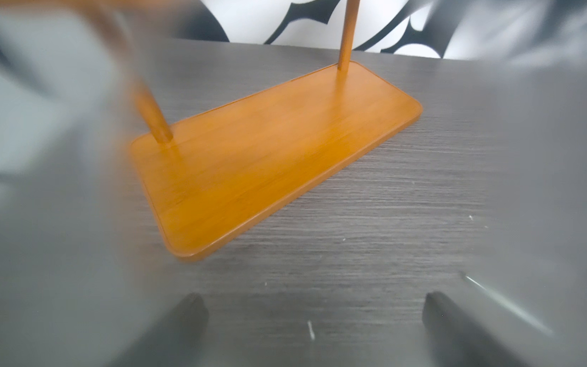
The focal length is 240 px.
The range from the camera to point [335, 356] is 14.1cm.
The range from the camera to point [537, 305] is 15.8cm.
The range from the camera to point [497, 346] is 6.4cm.
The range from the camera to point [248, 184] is 21.0cm.
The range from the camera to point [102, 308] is 15.5cm.
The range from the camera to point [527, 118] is 29.3cm.
